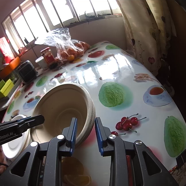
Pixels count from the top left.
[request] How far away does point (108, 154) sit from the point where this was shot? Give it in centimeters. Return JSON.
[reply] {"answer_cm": 6.2}
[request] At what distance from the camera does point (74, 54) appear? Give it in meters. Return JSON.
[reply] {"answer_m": 0.461}
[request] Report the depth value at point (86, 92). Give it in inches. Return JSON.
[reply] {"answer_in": 5.3}
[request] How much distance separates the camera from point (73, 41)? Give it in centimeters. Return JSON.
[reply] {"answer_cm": 47.9}
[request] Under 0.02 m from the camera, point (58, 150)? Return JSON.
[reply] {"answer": false}
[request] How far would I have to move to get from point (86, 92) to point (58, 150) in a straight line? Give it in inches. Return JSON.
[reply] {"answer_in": 3.7}
